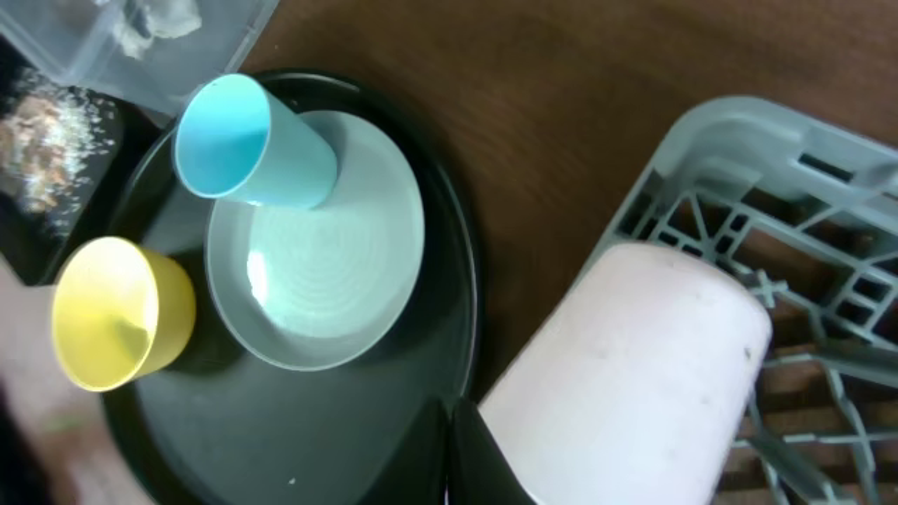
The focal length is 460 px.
Aligning the TCP with the shallow black tray at column 242, row 432 requires a shift to the left.
The gripper's remaining advance to be level with the shallow black tray at column 242, row 432 is 19.0 cm.
